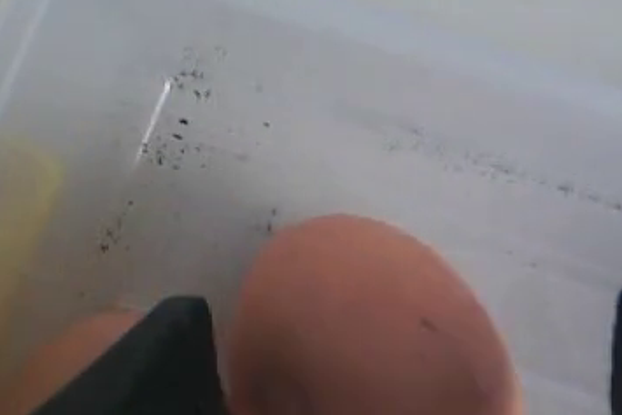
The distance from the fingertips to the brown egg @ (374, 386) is 0.006 metres.
